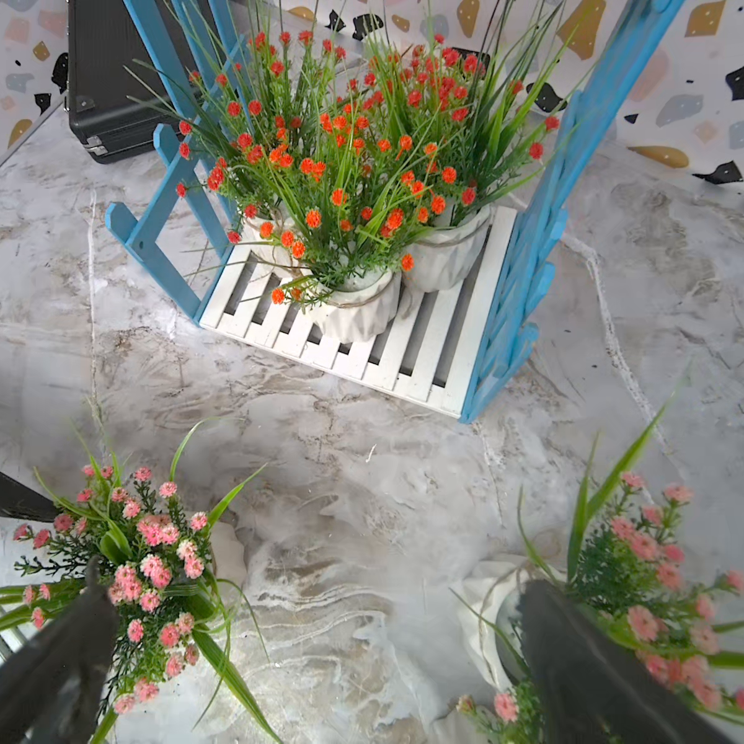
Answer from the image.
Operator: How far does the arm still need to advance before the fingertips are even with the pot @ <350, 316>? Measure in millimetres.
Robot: Approximately 274 mm.
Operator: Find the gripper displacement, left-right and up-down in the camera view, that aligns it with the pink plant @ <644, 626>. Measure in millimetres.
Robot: Right: 123 mm; down: 65 mm.
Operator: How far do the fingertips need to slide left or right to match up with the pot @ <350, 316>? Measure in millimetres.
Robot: Right: 24 mm.
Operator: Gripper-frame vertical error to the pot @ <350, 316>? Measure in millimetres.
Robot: Down: 33 mm.
